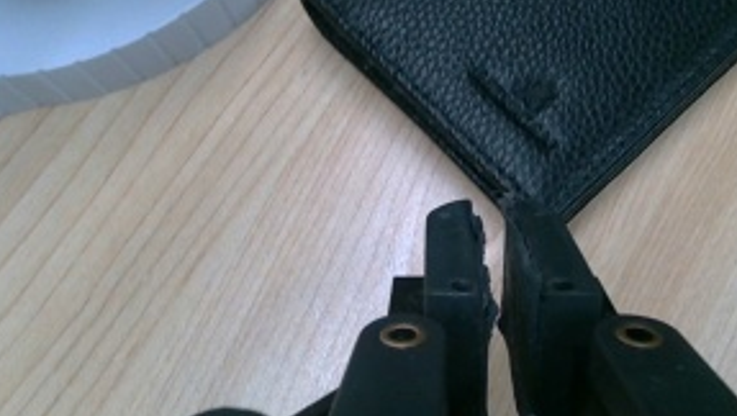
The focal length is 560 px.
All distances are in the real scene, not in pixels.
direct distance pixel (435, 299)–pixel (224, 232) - 8.8 centimeters
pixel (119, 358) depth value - 14.5 centimeters
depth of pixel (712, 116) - 14.1 centimeters
